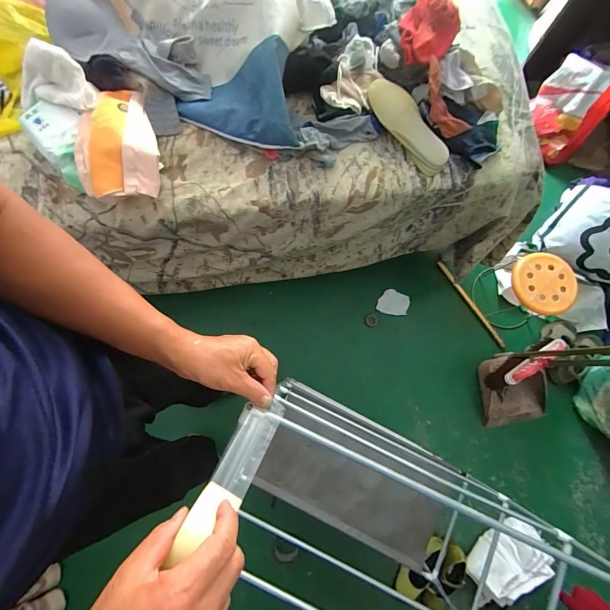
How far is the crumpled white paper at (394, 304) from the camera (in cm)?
132.8
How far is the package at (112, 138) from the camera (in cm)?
64.2
